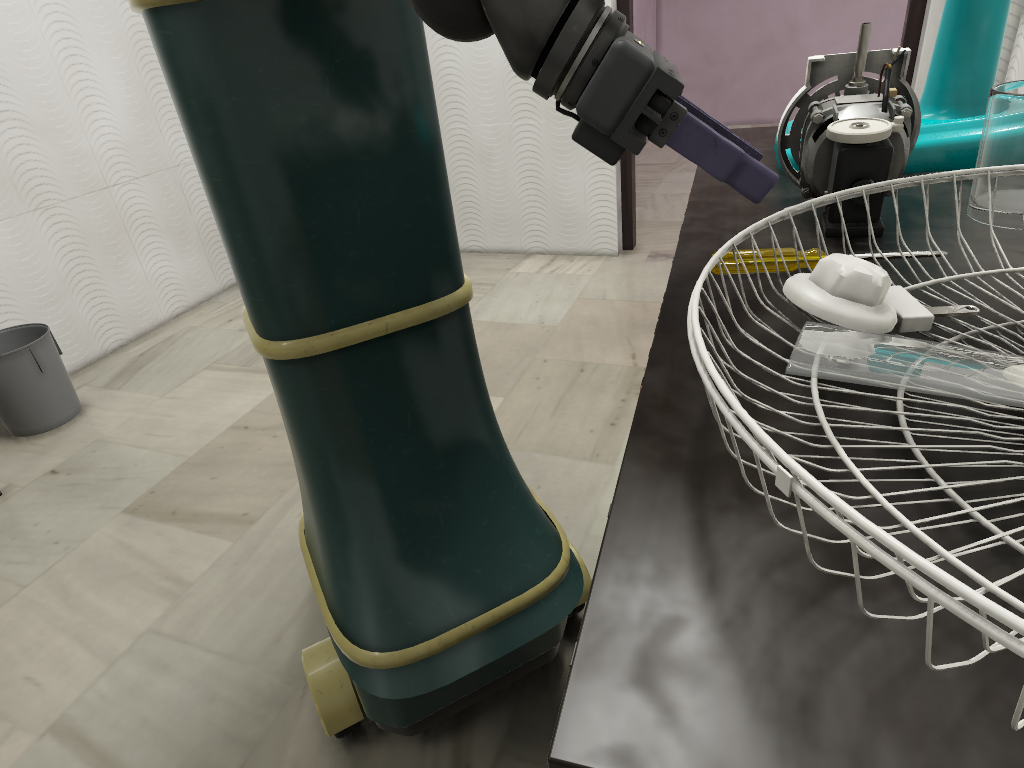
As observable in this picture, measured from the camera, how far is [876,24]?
410.5 centimetres

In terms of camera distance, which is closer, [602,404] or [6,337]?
[602,404]

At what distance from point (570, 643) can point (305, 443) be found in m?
0.58

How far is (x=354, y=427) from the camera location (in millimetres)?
787

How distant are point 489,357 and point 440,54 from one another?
1.31 meters

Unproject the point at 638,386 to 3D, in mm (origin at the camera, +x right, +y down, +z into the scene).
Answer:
(348, 7, 1749)

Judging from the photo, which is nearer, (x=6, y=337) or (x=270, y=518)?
(x=270, y=518)

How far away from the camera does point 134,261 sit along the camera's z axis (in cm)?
240.2

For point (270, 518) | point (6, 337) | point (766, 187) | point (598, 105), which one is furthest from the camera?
point (6, 337)

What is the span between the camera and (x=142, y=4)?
561 millimetres

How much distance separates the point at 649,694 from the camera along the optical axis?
19.1 centimetres

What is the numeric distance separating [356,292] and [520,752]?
0.70 meters

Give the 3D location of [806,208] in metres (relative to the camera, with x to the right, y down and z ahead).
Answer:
(0.172, -0.102, 0.370)

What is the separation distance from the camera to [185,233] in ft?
8.51

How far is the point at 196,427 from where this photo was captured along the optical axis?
182.6 centimetres

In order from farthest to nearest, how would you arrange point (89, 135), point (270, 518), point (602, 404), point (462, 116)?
point (462, 116)
point (89, 135)
point (602, 404)
point (270, 518)

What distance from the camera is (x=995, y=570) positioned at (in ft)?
0.71

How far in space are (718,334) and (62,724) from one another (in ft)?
4.09

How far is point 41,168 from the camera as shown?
2.07m

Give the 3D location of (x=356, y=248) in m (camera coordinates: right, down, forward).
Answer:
(-0.173, -0.151, 0.706)

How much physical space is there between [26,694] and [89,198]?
5.740ft

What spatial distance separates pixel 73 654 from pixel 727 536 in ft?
4.47

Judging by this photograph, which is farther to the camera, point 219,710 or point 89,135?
point 89,135
